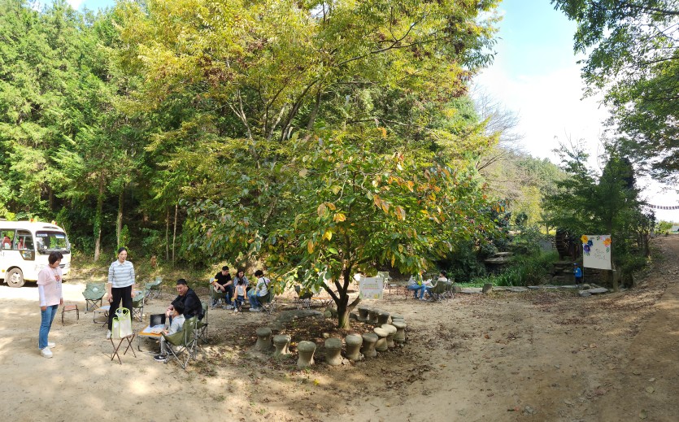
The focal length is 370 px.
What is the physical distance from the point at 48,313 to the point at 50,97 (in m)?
17.0

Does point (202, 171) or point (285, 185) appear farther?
point (202, 171)

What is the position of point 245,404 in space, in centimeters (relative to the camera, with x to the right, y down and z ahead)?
(-121, 249, 475)

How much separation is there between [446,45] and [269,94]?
15.7 ft

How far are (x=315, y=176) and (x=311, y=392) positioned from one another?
10.7 ft

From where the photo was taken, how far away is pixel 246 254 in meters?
9.82

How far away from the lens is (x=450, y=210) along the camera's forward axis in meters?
6.32

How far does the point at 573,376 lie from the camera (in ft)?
16.7

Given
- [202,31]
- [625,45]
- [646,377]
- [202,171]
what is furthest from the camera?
[202,171]

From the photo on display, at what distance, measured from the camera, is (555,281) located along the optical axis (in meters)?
14.3

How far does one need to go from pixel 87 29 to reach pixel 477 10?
2084 cm

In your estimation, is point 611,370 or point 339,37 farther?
point 339,37

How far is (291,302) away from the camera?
434 inches

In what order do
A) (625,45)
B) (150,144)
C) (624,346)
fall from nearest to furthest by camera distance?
(624,346), (625,45), (150,144)

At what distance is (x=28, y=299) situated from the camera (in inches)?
375

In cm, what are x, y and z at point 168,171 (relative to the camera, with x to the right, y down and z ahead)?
(-651, -149, 1409)

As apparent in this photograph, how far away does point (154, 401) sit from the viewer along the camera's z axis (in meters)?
4.42

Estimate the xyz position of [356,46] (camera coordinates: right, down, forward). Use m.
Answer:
(0.41, -3.97, 8.92)

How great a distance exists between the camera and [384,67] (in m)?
9.77

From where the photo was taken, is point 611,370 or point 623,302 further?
point 623,302

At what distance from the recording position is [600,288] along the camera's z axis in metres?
11.7

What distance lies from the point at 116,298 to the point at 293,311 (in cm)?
382

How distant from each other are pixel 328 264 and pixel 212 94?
7343 mm
